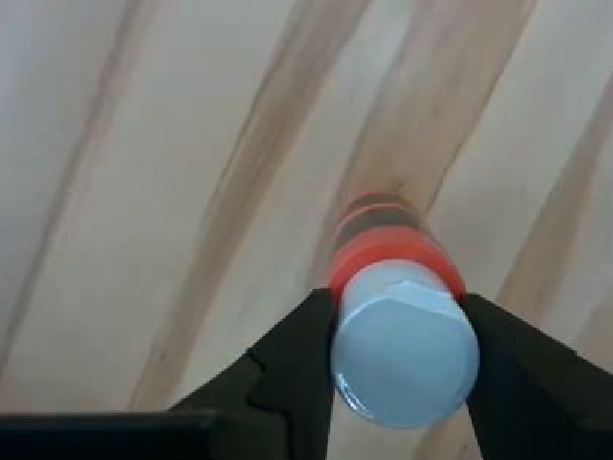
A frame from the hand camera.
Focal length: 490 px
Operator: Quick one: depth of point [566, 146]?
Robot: 198 millimeters
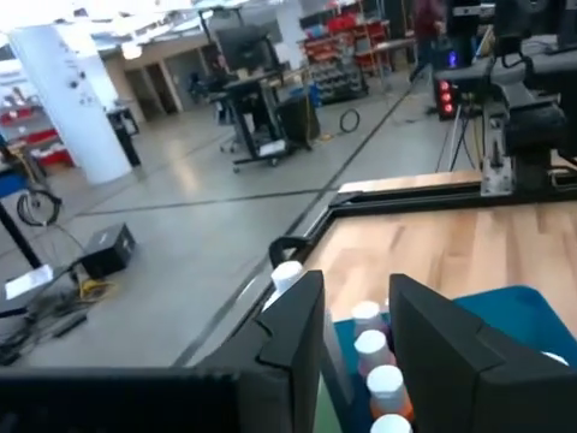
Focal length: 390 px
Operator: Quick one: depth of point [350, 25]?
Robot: 5842 millimeters
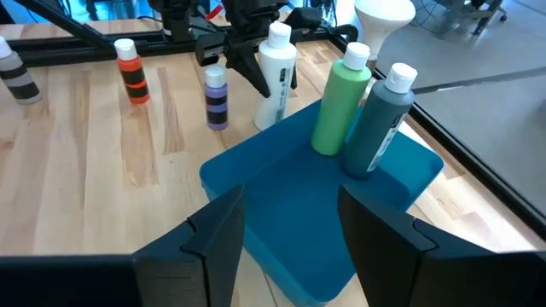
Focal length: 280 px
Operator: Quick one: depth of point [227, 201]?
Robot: 87 millimeters
